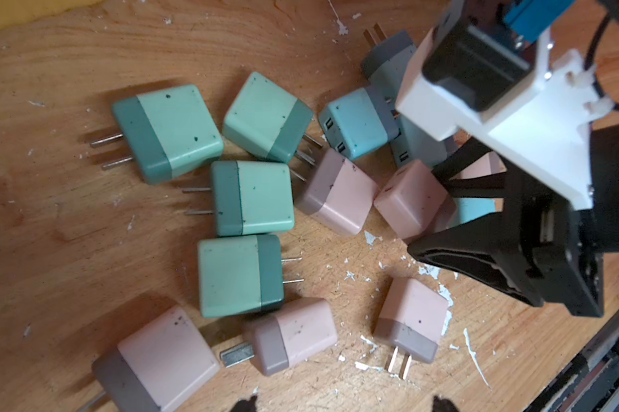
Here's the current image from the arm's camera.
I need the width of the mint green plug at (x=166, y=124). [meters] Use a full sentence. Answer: The true width of the mint green plug at (x=166, y=124) is 0.044 meters.
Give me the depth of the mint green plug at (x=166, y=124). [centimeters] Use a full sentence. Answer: Seen from the camera, the mint green plug at (x=166, y=124) lies at a depth of 18.1 centimeters.
